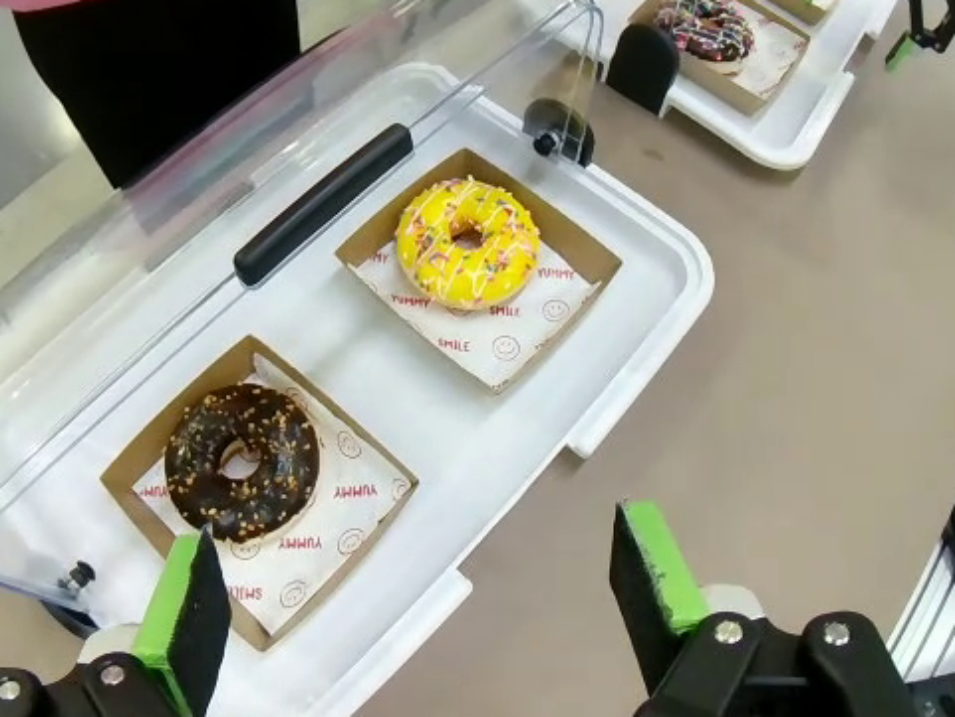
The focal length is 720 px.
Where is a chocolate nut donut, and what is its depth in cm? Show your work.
Pixel: (249, 418)
Opposite edges: (185, 518), (297, 406)
Apparent size = sqrt((297 - 185)**2 + (518 - 406)**2) = 158 px
Physical size ~ 9.3 cm
Distance from the camera = focal length * physical size / apparent size = 720 * 9.3 / 158 = 42.4 cm
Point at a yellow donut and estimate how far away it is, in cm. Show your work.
Pixel: (461, 275)
Opposite edges: (419, 196), (516, 293)
Apparent size = sqrt((516 - 419)**2 + (293 - 196)**2) = 137 px
Physical size ~ 9.1 cm
Distance from the camera = focal length * physical size / apparent size = 720 * 9.1 / 137 = 47.8 cm
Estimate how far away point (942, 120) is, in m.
0.57
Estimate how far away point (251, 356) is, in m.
0.44
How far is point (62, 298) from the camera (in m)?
0.29
